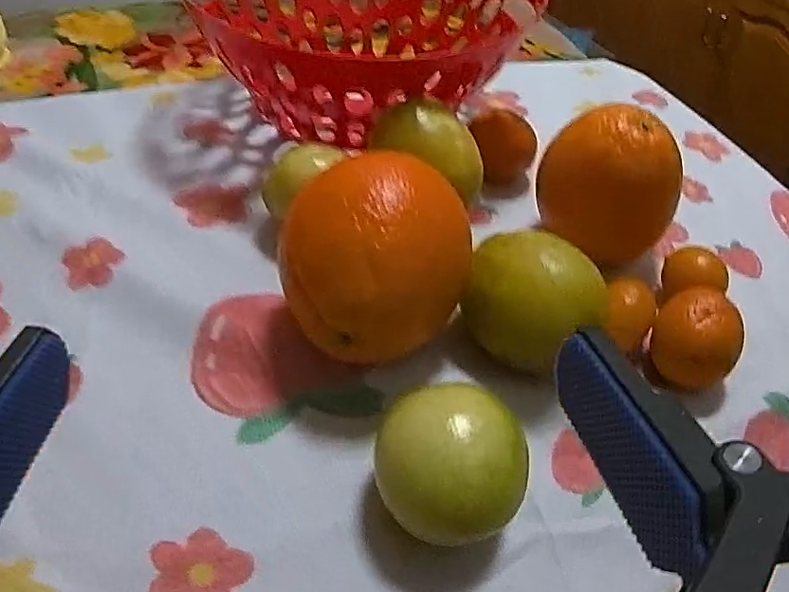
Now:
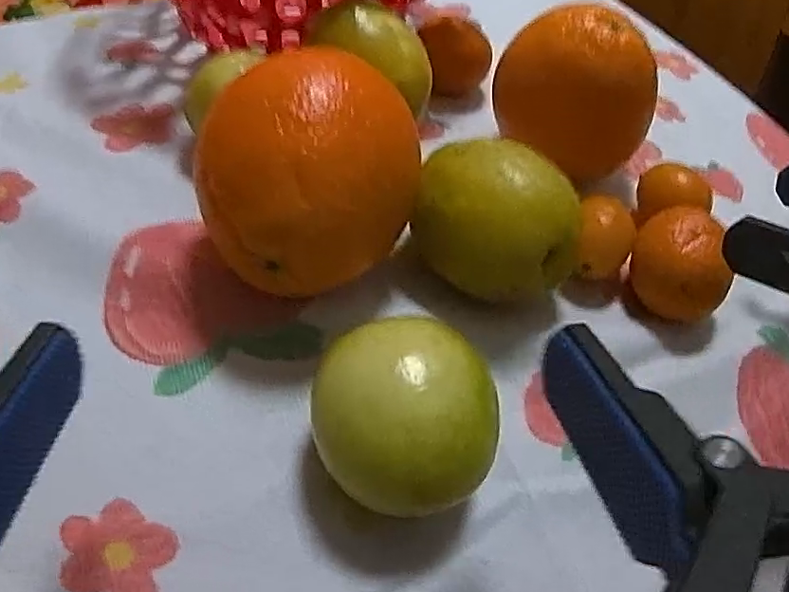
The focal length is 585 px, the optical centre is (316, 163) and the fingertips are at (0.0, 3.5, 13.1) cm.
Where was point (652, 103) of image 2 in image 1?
[678, 192]
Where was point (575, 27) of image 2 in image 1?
[609, 128]
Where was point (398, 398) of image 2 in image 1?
[447, 448]
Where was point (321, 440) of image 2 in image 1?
[382, 482]
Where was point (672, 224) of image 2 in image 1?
[689, 304]
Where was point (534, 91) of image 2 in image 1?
[572, 185]
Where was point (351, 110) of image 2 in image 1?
[415, 211]
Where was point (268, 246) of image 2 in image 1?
[343, 321]
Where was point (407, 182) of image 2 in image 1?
[459, 269]
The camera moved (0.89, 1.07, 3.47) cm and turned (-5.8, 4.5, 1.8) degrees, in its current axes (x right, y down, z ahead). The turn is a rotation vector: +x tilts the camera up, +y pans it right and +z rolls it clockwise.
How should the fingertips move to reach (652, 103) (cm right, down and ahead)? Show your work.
Match in image 1: (678, 192)
Lens distortion: too large to triangulate
Estimated depth ≈ 22.5 cm
Right of the camera ≈ 14.8 cm
Down from the camera ≈ -2.6 cm
Offset = (right, down, depth) - fingertips = (14.8, -2.6, 22.5) - (0.0, 3.5, 13.1) = (14.8, -6.1, 9.4) cm
Between the fingers? no
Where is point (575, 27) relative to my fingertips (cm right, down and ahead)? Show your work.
Match in image 1: (609, 128)
Lens distortion: too large to triangulate
Estimated depth ≈ 22.2 cm
Right of the camera ≈ 10.8 cm
Down from the camera ≈ -5.7 cm
Offset = (right, down, depth) - fingertips = (10.8, -5.7, 22.2) - (0.0, 3.5, 13.1) = (10.8, -9.2, 9.1) cm
Between the fingers? no
